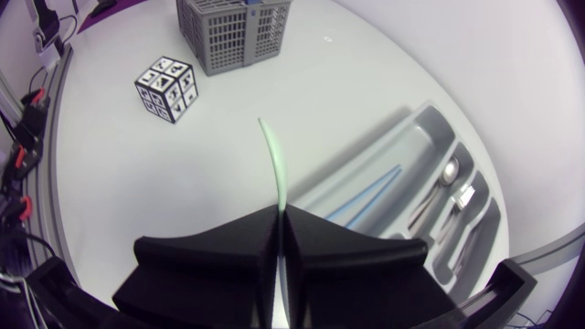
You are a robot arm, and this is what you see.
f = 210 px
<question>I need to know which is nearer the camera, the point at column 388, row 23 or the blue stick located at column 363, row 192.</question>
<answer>the blue stick located at column 363, row 192</answer>
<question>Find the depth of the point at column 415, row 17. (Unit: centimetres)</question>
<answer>41.9 centimetres</answer>
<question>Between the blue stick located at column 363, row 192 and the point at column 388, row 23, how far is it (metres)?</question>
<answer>0.576 metres</answer>
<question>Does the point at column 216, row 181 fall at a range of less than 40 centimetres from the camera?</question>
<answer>yes</answer>
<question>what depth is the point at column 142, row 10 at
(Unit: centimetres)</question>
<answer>42.1 centimetres</answer>
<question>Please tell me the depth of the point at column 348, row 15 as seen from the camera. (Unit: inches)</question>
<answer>21.3 inches</answer>
